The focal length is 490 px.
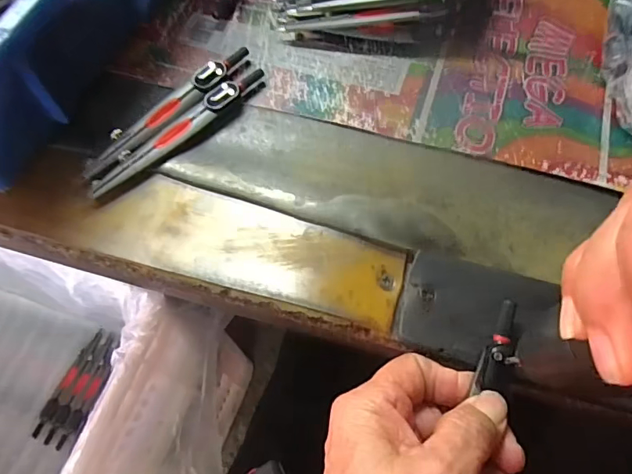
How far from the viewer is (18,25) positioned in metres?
0.23

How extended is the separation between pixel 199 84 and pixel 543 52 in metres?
0.22

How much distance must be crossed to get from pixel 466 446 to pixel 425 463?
0.063 ft

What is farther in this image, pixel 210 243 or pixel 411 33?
pixel 411 33

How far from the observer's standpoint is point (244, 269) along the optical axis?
0.818 ft

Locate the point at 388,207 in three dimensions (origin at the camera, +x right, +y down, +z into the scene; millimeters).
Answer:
(39, -16, 262)

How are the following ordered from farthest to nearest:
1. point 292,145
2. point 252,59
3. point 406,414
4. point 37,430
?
point 37,430, point 252,59, point 292,145, point 406,414

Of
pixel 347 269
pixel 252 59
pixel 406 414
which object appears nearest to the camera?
pixel 406 414

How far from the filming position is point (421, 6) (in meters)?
0.30

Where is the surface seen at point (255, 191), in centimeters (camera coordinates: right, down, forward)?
(-3.4, -2.6, 27.0)

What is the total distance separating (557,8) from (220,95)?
0.769 feet

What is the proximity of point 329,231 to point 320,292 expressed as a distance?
0.04m

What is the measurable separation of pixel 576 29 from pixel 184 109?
258mm

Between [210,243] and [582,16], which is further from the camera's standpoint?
[582,16]

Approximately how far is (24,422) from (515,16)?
2.074ft

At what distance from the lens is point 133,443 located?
16.92 inches

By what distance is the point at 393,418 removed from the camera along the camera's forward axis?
19.4cm

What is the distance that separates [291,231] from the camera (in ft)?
0.86

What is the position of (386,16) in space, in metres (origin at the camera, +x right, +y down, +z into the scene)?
(0.045, -0.142, 0.313)

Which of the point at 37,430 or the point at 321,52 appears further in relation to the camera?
the point at 37,430

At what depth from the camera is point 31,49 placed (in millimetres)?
240

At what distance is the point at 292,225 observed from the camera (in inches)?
10.34

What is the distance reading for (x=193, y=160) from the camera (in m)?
0.28
